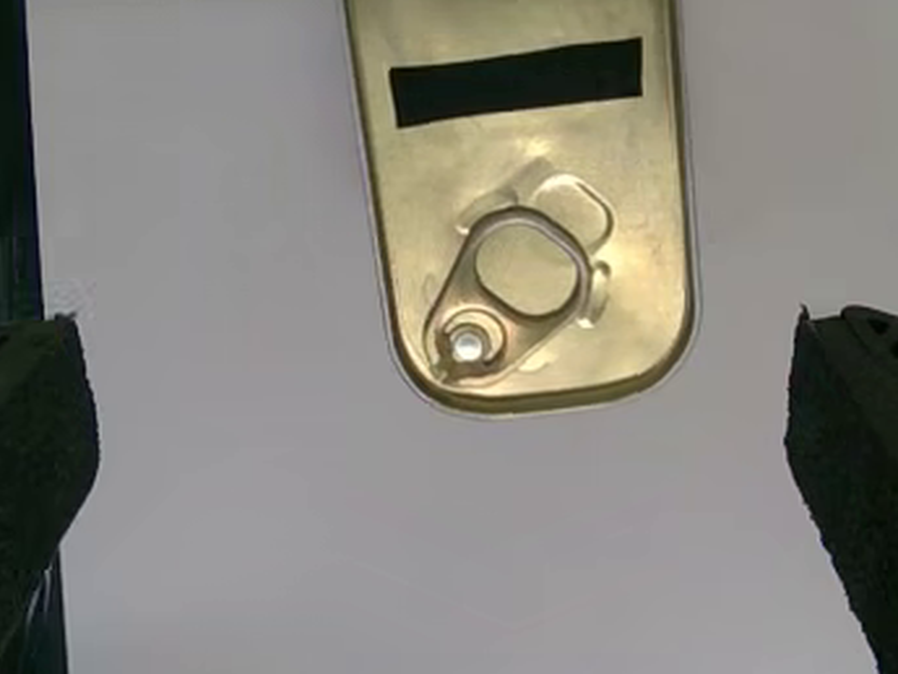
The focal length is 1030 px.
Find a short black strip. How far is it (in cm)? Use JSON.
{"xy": [519, 81], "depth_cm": 17.5}
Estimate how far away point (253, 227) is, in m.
0.224
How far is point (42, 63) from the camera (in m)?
0.213
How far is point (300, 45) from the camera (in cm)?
21.5
